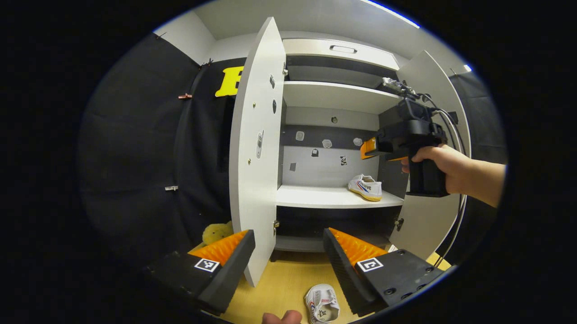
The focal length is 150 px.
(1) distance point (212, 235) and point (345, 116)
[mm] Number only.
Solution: 918
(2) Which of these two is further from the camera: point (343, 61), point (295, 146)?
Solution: point (295, 146)
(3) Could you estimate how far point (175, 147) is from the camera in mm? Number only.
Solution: 720
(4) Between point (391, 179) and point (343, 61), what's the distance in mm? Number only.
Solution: 598
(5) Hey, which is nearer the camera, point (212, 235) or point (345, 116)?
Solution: point (212, 235)
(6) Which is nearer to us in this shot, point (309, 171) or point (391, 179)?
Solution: point (391, 179)
